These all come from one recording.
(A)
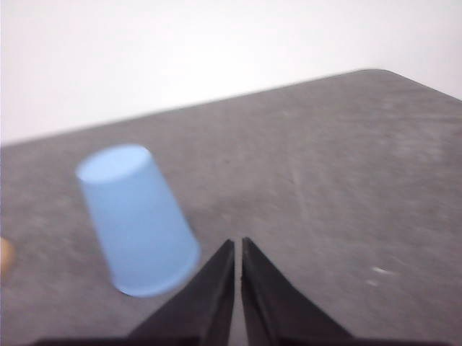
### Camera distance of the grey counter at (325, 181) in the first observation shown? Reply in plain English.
The image puts the grey counter at (325, 181) in the first observation shown at a depth of 37.9 cm.

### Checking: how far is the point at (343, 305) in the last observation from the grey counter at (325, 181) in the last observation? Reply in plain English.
The Euclidean distance from the point at (343, 305) in the last observation to the grey counter at (325, 181) in the last observation measures 16.7 cm.

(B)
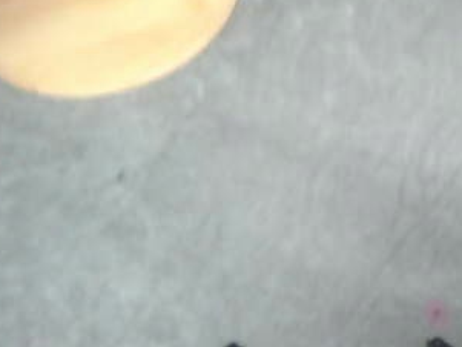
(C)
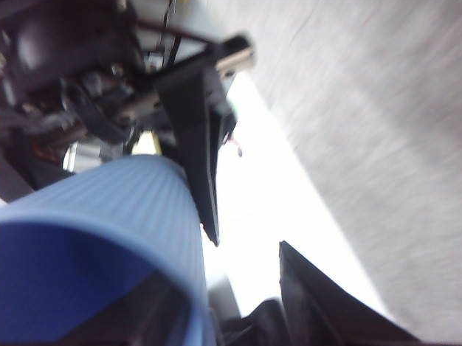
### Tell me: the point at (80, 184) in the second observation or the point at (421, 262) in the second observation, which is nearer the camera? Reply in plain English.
Of the point at (421, 262) in the second observation and the point at (80, 184) in the second observation, the one nearer the lens is the point at (421, 262) in the second observation.

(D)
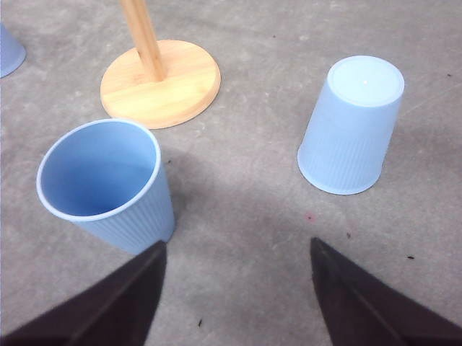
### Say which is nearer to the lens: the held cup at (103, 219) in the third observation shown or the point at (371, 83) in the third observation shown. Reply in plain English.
Of the held cup at (103, 219) in the third observation shown and the point at (371, 83) in the third observation shown, the lower depth value goes to the held cup at (103, 219) in the third observation shown.

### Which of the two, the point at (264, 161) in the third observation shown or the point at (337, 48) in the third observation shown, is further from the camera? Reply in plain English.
Of the point at (264, 161) in the third observation shown and the point at (337, 48) in the third observation shown, the one farther from the camera is the point at (264, 161) in the third observation shown.

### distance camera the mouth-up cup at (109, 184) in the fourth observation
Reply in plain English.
Relative to the camera, the mouth-up cup at (109, 184) in the fourth observation sits at a depth of 28.7 cm.

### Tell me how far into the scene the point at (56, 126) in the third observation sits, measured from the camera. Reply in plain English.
Measured from the camera, the point at (56, 126) in the third observation is 15.9 cm away.

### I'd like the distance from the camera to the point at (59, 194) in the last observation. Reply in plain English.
The distance between the lens and the point at (59, 194) in the last observation is 22.9 cm.

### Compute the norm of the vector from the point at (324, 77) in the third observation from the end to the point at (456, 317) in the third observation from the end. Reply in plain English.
The distance separating the point at (324, 77) in the third observation from the end and the point at (456, 317) in the third observation from the end is roughly 13.5 cm.

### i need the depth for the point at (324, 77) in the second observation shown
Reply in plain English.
The depth of the point at (324, 77) in the second observation shown is 34.3 cm.

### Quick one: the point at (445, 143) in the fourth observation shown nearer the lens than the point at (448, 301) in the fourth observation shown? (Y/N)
N

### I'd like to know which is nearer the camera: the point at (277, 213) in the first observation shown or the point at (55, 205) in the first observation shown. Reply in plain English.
Comparing how far the point at (277, 213) in the first observation shown and the point at (55, 205) in the first observation shown are from the camera, the nearer is the point at (277, 213) in the first observation shown.

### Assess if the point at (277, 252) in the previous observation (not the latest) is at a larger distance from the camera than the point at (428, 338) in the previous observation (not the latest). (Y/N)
Y

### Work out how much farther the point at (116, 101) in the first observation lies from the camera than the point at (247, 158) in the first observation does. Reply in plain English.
Seen from the camera, the point at (116, 101) in the first observation lies further off than the point at (247, 158) in the first observation by about 23.1 cm.

